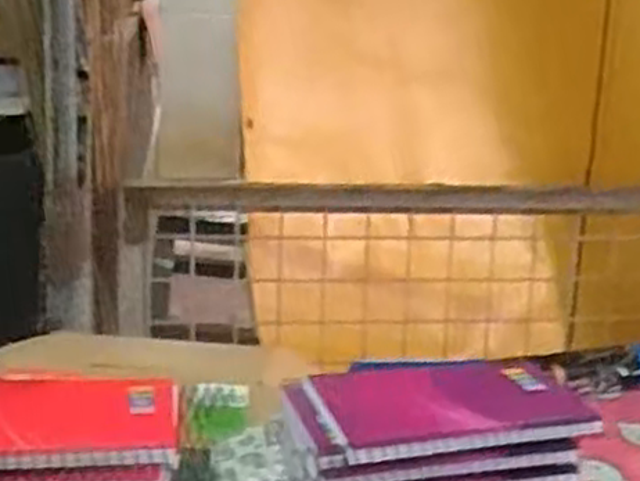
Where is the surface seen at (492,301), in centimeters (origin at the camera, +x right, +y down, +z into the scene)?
(23.0, 8.1, 133.1)

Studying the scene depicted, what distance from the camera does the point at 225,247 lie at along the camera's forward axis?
1.237 metres

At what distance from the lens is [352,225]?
1.249 metres

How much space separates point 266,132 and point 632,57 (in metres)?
0.792

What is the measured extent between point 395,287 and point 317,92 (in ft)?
0.951

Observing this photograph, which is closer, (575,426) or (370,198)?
(575,426)

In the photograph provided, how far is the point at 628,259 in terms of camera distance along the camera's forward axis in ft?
4.370

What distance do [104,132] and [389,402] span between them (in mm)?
761

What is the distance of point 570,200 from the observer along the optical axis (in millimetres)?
1273

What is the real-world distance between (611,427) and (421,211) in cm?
34.2

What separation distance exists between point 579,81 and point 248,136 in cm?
75.9

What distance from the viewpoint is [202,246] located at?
1.253 m

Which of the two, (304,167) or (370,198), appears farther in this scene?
(304,167)

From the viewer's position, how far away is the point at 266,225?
1228 millimetres

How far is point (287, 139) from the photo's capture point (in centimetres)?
136.4

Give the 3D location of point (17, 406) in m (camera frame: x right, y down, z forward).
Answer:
(-0.144, 0.079, 0.471)

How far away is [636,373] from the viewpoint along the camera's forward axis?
1.245m

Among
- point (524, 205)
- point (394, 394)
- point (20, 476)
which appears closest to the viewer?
point (20, 476)

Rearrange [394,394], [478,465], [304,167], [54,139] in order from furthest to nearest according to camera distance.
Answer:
[304,167] > [54,139] > [394,394] > [478,465]

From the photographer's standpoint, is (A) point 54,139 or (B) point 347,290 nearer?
(A) point 54,139

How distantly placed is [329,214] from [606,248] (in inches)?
14.95

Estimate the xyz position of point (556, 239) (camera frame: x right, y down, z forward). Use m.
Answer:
(0.306, -0.002, 1.299)

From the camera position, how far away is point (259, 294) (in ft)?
4.191
